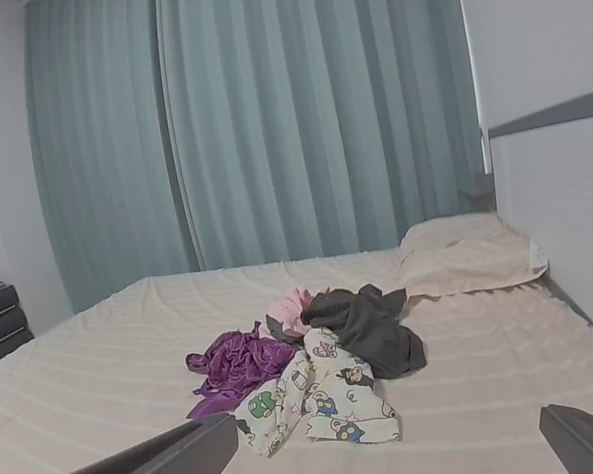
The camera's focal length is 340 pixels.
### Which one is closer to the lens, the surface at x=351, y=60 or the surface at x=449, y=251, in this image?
Closer: the surface at x=449, y=251

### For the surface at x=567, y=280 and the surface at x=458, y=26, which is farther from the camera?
The surface at x=458, y=26 is deeper.

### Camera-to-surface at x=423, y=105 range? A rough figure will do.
I'd say 1.6 metres.

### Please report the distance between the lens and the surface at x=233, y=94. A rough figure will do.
1.8 metres, roughly.

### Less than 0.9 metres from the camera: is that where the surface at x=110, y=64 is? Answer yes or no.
no

